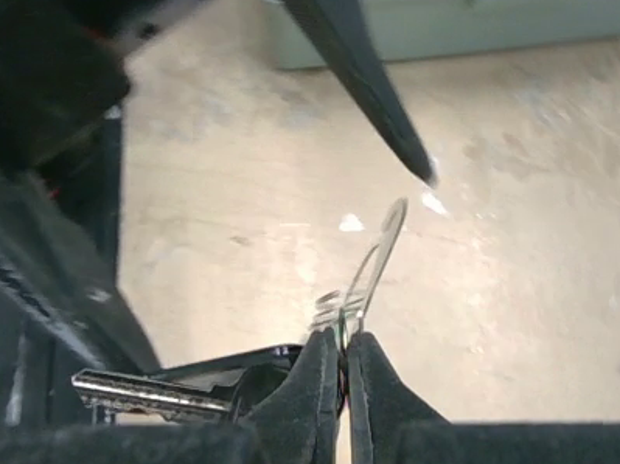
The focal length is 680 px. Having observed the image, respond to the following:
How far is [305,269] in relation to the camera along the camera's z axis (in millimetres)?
525

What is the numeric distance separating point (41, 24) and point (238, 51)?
18.01 inches

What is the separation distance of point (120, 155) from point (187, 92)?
0.266 feet

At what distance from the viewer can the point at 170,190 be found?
0.55 metres

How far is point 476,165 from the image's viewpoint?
566 millimetres

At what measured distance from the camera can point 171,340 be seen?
501 mm

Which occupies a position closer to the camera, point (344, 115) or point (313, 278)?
point (313, 278)

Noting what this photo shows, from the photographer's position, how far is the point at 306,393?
0.319ft

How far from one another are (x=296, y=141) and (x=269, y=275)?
12.1 cm

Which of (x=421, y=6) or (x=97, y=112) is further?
(x=421, y=6)

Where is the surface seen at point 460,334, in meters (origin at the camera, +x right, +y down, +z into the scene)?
(0.114, 0.077, 0.507)

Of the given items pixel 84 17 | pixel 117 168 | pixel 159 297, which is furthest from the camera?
pixel 117 168

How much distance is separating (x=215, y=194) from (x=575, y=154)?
311 millimetres

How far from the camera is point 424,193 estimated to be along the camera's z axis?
0.55 meters

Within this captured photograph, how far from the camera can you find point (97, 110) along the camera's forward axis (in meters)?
0.19

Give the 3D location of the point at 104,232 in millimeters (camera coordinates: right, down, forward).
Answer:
(-157, -1, 532)

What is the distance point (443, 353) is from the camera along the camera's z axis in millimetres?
500

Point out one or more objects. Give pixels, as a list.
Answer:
- silver key blade [151,393]
